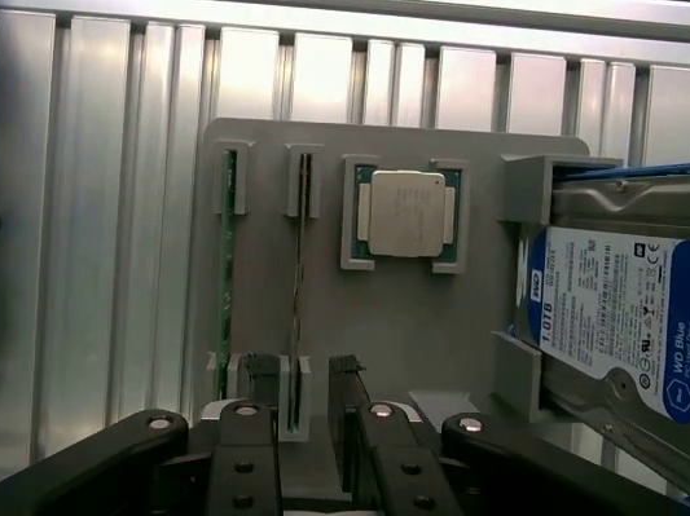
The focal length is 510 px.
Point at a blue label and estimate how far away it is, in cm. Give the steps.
Position in the image: (681, 364)
Opposite edges: (678, 422), (687, 242)
Apparent size = sqrt((687 - 678)^2 + (422 - 242)^2) = 180 px
Physical size ≈ 5.8 cm
Distance = focal length * physical size / apparent size = 510 * 5.8 / 180 = 16.4 cm
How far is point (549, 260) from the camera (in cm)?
23.7
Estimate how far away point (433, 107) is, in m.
0.282
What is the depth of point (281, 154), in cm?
26.9
